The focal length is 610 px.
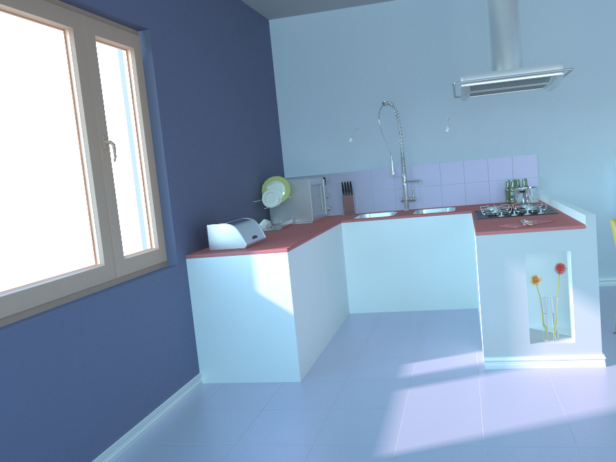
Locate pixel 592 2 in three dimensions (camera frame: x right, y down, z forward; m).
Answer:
(2.22, -1.78, 4.73)

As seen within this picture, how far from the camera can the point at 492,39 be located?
12.9 feet

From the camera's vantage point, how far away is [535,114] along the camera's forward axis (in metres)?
4.93

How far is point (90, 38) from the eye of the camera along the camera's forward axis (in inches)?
111

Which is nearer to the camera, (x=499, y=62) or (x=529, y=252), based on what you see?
(x=529, y=252)

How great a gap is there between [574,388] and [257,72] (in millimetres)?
3364

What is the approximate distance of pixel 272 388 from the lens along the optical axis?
132 inches

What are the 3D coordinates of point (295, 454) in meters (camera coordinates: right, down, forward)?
(-0.05, 0.93, 2.53)

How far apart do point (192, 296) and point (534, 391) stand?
1888 mm

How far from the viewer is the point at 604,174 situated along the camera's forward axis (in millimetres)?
4855

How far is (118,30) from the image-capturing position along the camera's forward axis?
10.0 ft

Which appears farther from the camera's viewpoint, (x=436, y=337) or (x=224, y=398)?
(x=436, y=337)

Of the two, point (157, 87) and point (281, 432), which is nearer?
point (281, 432)

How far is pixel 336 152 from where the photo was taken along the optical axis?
536 centimetres

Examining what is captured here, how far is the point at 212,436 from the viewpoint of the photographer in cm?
279

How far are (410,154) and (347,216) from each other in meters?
0.76

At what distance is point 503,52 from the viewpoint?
3905 mm

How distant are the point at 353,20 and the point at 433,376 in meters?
3.23

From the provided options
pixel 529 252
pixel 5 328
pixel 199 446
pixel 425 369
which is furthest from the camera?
pixel 425 369

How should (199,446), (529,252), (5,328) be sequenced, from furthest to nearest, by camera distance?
(529,252), (199,446), (5,328)

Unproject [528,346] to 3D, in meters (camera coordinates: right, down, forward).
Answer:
(1.18, 0.62, 3.24)

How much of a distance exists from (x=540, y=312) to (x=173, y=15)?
2.74 metres

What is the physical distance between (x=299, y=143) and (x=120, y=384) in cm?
315
